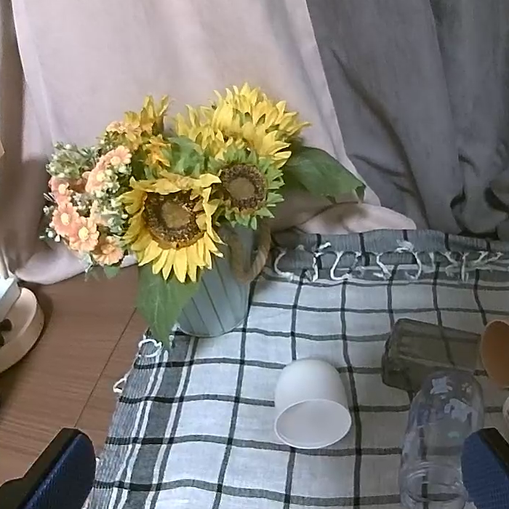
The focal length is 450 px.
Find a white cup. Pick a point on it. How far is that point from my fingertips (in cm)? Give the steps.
Where the fingertips would meet: at (276, 420), depth ≈ 13.1 cm
White cup: at (313, 416), depth ≈ 38.0 cm
Forward = object depth - fingertip depth = 38.0 - 13.1 = 24.9 cm
Right of the fingertips ≈ 3.1 cm
Down from the fingertips ≈ 6.2 cm
Distance = sqrt(forward^2 + right^2 + down^2) = sqrt(24.9^2 + 3.1^2 + 6.2^2) = 25.8 cm
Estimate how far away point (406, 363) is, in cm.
42.3
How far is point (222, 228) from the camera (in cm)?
42.2
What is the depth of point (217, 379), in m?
0.481
